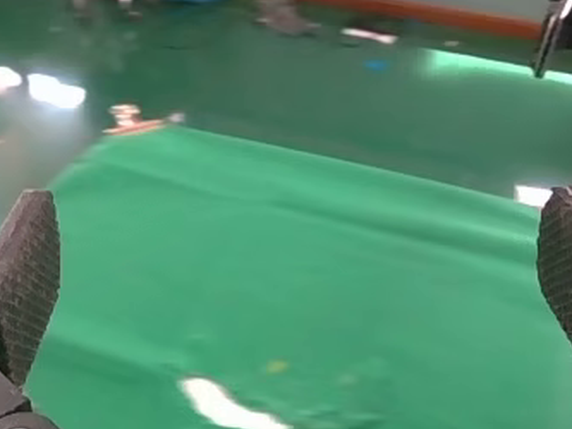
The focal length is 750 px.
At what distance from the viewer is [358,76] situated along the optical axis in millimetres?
2785

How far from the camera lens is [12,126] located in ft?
7.98

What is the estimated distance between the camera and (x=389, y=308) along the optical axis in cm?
71.5

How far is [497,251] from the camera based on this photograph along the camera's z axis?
787 mm

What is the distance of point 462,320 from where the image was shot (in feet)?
2.31

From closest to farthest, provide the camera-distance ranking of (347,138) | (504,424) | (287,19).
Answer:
(504,424) → (347,138) → (287,19)

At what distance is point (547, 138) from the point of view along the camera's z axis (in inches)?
96.19

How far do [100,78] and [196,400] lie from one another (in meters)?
2.30

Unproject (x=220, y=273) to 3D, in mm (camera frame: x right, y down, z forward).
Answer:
(-65, 58, 743)

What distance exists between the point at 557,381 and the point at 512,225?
8.62 inches

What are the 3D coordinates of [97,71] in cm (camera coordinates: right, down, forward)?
(-71.7, -54.5, 277.9)

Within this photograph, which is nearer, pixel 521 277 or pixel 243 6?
pixel 521 277

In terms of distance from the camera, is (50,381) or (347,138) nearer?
(50,381)

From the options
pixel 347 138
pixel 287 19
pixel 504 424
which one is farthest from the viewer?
pixel 287 19

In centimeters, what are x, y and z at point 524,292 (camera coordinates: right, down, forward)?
(23.0, 7.5, 73.8)

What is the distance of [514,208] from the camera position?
85.2 cm

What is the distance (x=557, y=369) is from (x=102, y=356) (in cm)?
39.3

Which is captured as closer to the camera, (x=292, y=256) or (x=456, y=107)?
(x=292, y=256)

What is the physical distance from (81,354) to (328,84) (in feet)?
7.18

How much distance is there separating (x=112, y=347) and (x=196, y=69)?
226.7 centimetres

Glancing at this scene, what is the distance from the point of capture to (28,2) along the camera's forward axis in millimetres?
3312

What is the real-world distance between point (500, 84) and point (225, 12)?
124.4 centimetres

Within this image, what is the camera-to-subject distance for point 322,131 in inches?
96.42
